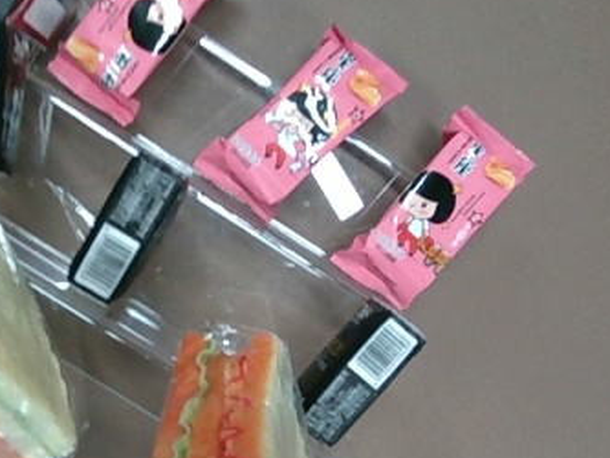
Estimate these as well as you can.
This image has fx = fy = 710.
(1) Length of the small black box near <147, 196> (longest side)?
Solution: Looks like 2.8 inches.
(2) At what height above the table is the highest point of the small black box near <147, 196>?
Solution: Its top is 5.6 inches up.
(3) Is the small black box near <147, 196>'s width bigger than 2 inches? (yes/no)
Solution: no
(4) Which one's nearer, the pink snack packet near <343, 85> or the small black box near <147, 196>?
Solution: Closer: the small black box
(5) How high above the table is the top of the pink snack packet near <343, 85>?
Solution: It reaches 2.6 inches.
